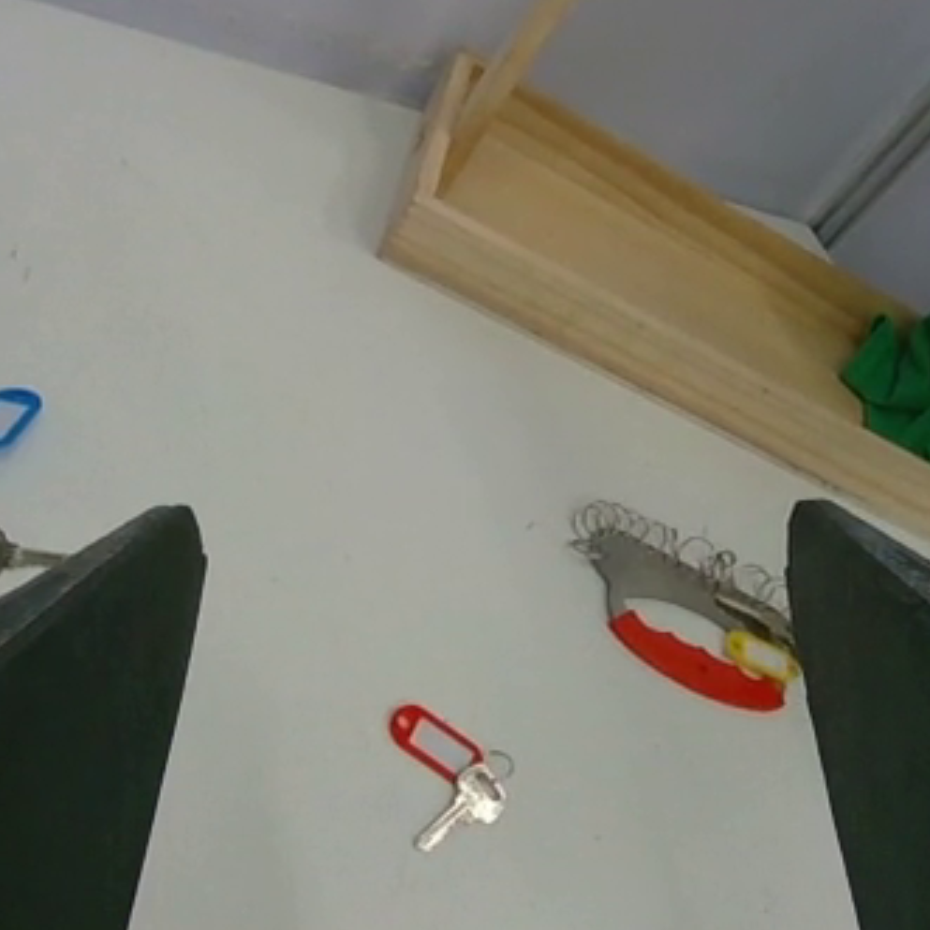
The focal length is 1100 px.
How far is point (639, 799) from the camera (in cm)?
53.0
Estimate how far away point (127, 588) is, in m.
0.12
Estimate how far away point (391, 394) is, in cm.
62.9
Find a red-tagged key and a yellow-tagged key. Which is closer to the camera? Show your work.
Red-tagged key: at (422, 734), depth: about 48.8 cm
Yellow-tagged key: at (748, 650), depth: about 64.1 cm
Depths: 48.8 < 64.1
Answer: red-tagged key
